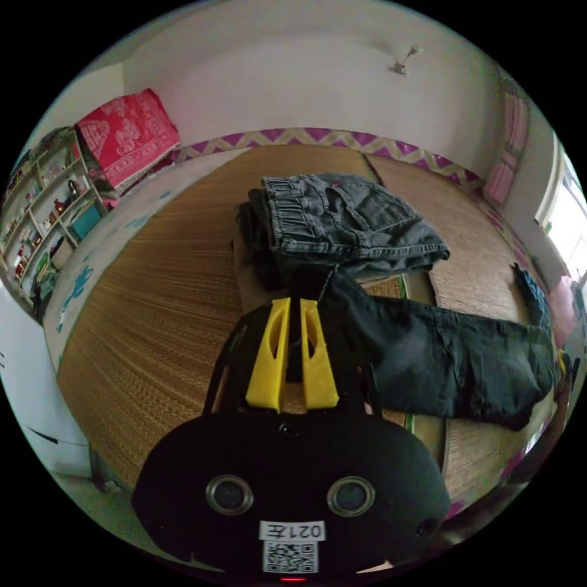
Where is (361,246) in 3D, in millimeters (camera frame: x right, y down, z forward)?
(91, -73, 224)

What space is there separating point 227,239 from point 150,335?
289 millimetres

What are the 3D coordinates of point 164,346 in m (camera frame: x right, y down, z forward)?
(-0.247, 0.090, 0.260)

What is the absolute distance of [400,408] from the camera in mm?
197

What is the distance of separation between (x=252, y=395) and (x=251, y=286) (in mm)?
227

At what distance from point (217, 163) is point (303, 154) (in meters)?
0.579

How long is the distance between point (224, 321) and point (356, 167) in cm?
97.5

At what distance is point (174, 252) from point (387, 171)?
3.630 feet

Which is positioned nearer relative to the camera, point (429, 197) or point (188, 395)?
point (188, 395)

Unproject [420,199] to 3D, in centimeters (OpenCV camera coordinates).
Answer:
(54.9, -44.0, 56.8)

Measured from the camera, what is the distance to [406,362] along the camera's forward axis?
22.4cm

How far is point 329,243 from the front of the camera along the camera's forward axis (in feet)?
0.732

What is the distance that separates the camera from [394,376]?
21.5cm

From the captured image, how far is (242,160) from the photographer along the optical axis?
84.9 centimetres

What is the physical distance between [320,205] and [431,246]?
22.9 cm

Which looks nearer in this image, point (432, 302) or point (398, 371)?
point (398, 371)

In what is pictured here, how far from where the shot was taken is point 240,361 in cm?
7.5

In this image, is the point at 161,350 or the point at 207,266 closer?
the point at 161,350

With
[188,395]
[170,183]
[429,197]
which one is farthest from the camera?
[170,183]

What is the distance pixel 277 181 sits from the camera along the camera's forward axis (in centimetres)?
28.0

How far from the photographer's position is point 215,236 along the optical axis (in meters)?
0.417

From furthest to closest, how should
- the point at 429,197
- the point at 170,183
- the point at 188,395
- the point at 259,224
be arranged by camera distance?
the point at 170,183 → the point at 429,197 → the point at 259,224 → the point at 188,395

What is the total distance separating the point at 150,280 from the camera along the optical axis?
1.143ft
